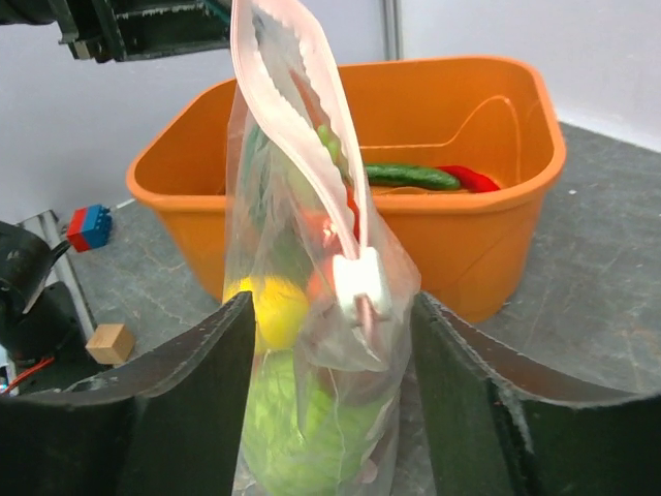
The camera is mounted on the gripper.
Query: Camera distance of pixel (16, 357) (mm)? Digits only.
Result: 461
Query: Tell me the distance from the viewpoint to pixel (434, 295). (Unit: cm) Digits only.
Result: 38.4
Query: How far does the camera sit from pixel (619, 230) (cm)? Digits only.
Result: 49.1
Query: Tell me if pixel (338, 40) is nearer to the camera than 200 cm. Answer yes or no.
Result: Yes.
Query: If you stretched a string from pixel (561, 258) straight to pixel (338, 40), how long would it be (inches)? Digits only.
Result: 24.5
